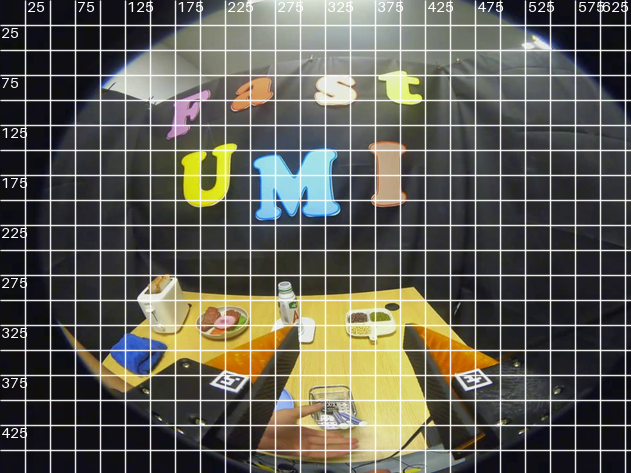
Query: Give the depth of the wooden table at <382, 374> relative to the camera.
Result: 393 millimeters or so.
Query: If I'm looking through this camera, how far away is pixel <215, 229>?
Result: About 904 millimeters from the camera.
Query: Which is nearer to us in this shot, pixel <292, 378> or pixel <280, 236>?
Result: pixel <292, 378>
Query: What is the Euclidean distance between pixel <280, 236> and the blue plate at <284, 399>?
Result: Best guess: 680 millimeters.
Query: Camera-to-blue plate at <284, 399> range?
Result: The camera is 325 millimeters from the blue plate at <284, 399>.
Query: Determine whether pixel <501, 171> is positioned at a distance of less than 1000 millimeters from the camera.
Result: yep
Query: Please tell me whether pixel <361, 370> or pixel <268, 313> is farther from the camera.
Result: Looks like pixel <268, 313>.
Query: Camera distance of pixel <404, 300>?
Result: Roughly 767 millimeters from the viewpoint.
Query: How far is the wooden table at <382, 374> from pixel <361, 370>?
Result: Approximately 54 millimeters.
